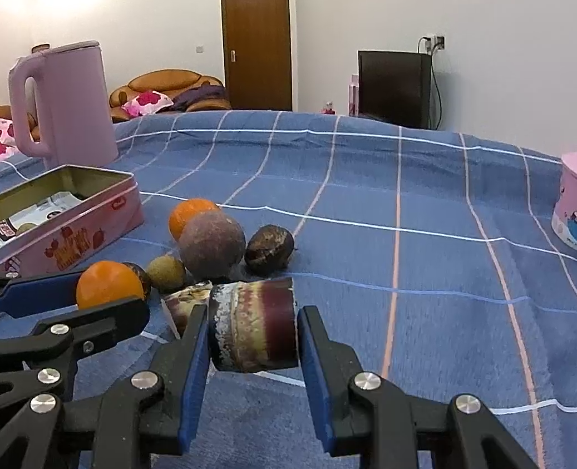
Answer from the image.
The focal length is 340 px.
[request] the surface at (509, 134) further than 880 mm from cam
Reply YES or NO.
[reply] YES.
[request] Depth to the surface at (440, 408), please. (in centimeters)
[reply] 7.2 cm.
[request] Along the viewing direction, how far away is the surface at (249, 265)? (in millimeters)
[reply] 241 mm.
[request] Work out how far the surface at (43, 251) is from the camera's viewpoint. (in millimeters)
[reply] 217 mm.
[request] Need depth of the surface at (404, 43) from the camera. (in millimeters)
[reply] 1734 mm.
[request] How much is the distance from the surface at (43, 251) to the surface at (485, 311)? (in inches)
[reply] 12.9 in.
